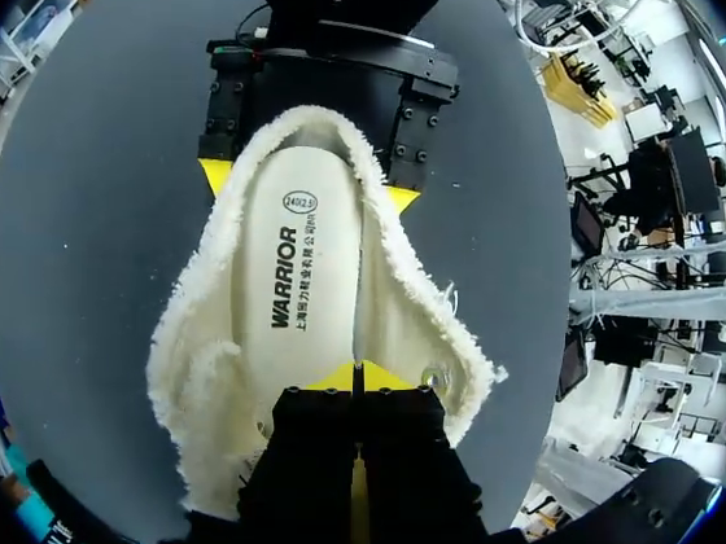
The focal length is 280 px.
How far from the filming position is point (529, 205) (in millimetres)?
203

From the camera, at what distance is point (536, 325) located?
20.3cm

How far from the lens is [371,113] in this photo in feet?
0.551

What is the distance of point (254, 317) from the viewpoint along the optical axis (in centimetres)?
12.5

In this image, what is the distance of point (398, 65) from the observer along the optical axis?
0.321 ft

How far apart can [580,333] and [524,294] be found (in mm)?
928

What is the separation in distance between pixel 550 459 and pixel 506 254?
188.3 cm

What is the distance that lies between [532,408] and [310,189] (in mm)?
269

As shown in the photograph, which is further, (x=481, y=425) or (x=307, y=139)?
(x=481, y=425)

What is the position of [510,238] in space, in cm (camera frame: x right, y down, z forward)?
(11.7, -2.6, 19.5)

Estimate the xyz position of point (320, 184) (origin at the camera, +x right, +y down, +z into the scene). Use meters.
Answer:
(-0.021, -0.044, 0.132)

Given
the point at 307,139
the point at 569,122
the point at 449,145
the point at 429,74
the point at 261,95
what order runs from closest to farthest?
the point at 429,74, the point at 307,139, the point at 261,95, the point at 449,145, the point at 569,122

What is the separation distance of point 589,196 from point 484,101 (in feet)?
5.918

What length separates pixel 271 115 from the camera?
151 mm

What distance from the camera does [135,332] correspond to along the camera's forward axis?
0.127m

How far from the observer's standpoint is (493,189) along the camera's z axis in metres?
0.192

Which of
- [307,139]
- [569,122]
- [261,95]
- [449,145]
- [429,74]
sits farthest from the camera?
[569,122]

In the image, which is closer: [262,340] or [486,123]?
[262,340]

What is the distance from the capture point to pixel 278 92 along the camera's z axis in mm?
152

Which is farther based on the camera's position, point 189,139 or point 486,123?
point 486,123

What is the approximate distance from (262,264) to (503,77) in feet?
0.967

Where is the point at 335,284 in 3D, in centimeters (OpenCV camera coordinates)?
(-1.4, 0.6, 13.6)

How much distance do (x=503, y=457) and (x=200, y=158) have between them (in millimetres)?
339
